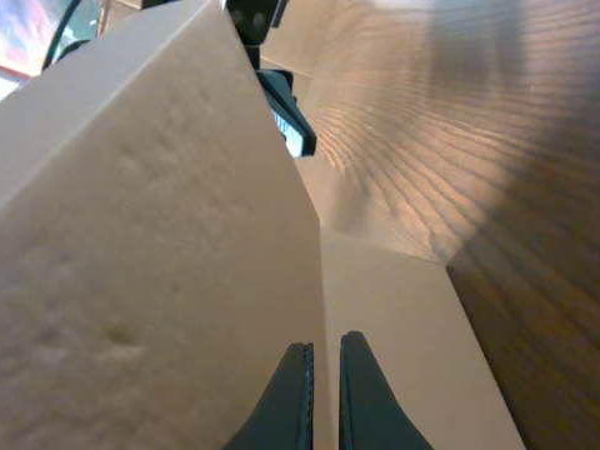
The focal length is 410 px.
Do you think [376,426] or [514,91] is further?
[514,91]

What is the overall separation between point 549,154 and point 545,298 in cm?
7.7

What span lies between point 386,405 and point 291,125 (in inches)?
8.84

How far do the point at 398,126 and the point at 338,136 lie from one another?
0.681ft

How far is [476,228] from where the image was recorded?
0.255 metres

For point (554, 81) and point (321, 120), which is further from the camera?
point (321, 120)

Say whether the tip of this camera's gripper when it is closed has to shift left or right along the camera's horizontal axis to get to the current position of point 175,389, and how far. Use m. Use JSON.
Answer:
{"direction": "left", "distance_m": 0.029}

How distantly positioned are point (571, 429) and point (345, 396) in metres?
0.156

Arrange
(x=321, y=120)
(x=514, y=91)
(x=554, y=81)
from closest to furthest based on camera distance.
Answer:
(x=554, y=81)
(x=514, y=91)
(x=321, y=120)

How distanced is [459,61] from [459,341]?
22.8 centimetres

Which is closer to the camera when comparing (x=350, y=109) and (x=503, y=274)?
(x=503, y=274)

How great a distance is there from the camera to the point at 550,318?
18.8 centimetres

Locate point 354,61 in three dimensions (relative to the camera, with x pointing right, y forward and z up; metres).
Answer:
(0.086, 0.636, 0.258)

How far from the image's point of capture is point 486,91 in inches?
11.06

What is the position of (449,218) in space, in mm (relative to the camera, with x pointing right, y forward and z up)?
(107, 286, 5)

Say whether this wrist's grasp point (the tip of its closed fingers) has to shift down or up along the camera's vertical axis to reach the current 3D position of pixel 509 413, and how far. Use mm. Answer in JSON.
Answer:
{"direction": "down", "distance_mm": 58}

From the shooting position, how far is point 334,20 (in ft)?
2.910

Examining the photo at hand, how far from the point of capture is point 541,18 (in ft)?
0.801

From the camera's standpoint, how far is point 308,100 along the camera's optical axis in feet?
3.058

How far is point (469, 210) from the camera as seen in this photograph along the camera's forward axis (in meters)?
0.266

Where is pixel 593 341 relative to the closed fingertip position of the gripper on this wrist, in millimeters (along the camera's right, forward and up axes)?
(121, 71, -15)

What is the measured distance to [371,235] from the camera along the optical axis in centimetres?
40.6

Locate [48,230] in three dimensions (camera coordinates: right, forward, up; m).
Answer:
(-0.043, 0.071, -0.001)

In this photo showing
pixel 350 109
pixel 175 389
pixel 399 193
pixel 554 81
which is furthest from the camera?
pixel 350 109

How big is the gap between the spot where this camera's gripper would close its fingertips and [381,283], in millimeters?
144

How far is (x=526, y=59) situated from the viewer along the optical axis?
249 millimetres

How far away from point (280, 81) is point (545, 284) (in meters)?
0.214
